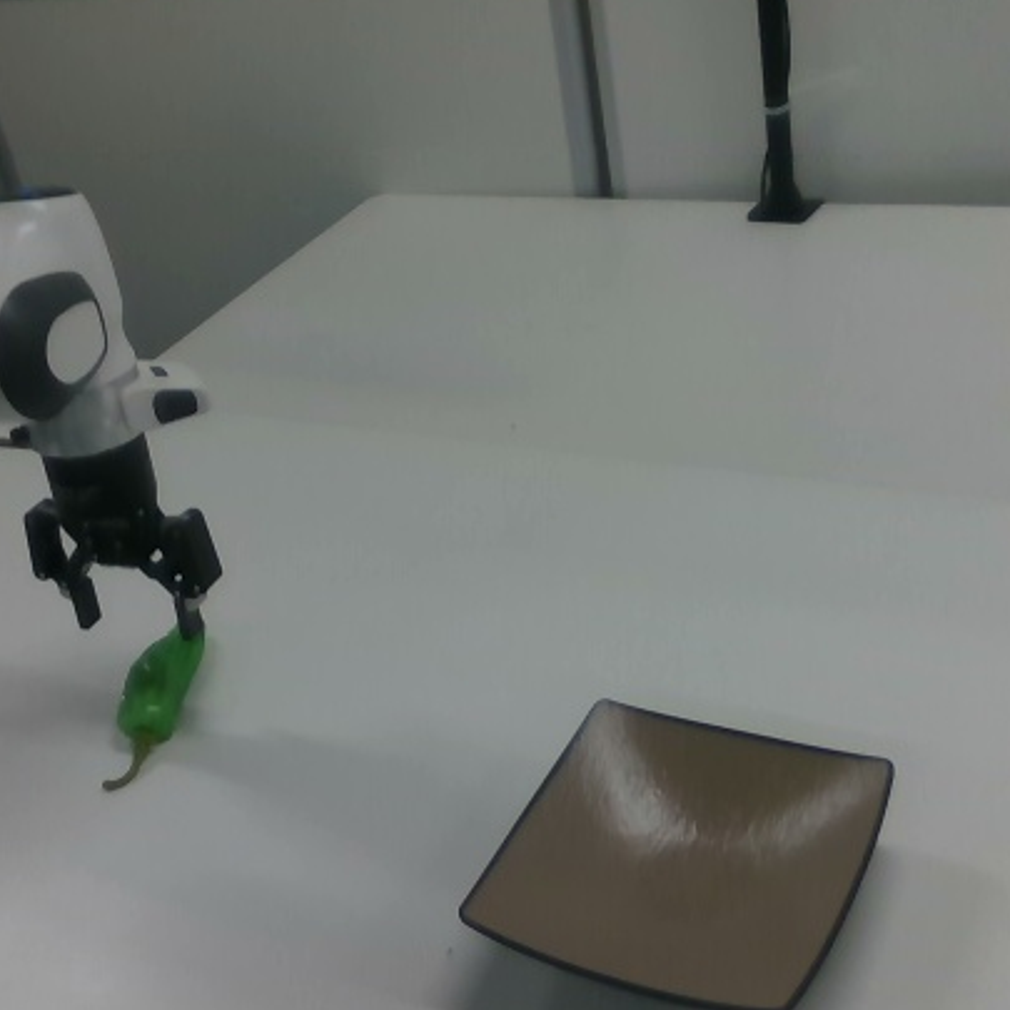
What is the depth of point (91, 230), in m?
1.024
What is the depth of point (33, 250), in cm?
97.8
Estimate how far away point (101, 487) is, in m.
1.083
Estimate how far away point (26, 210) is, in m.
0.987
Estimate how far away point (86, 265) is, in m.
1.017
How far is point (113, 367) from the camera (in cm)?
105.5
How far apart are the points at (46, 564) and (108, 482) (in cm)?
12.4
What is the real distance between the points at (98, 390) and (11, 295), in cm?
12.1
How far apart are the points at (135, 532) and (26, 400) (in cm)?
19.1
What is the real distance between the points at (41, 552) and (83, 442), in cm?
14.2
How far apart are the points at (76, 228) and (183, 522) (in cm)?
22.6
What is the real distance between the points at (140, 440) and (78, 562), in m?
0.114
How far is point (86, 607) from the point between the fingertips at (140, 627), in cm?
4.6
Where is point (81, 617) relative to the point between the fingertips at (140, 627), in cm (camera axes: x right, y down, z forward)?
-4.7, -0.8, 0.2
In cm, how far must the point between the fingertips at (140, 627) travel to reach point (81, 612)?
4.8
